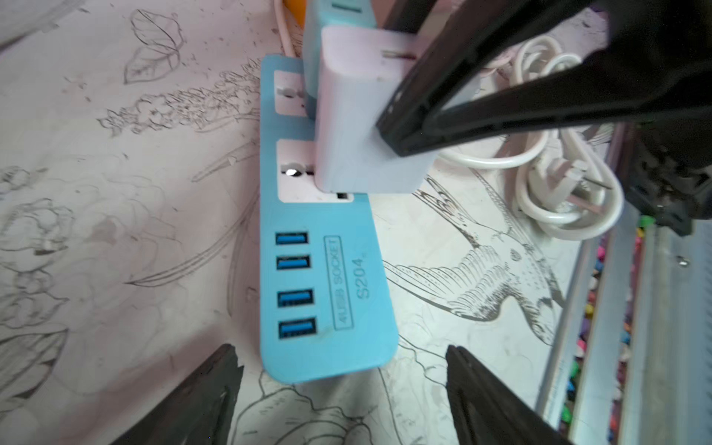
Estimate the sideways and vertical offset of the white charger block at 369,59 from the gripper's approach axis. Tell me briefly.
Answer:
Move the gripper 0.8 centimeters right and 9.4 centimeters up.
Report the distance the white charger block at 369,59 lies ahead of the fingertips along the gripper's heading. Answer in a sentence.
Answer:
The forward offset of the white charger block at 369,59 from the gripper's fingertips along the tool axis is 3.2 centimeters.
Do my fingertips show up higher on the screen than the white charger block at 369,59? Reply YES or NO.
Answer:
NO.
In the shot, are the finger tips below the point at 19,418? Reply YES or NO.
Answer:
NO.
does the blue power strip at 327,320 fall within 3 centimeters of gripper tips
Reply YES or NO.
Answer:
YES
